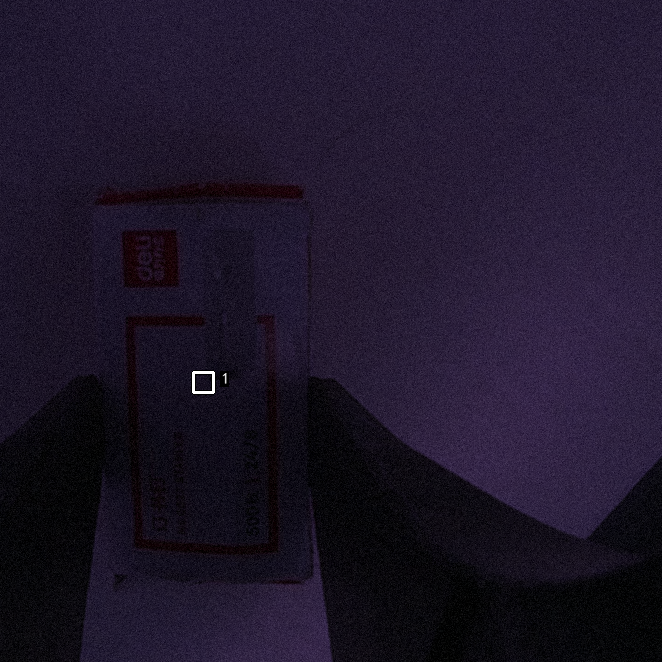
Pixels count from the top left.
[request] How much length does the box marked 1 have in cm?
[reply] 6.9 centimeters
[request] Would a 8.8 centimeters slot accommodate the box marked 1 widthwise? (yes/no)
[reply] yes
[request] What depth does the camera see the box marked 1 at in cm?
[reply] 13.8 centimeters
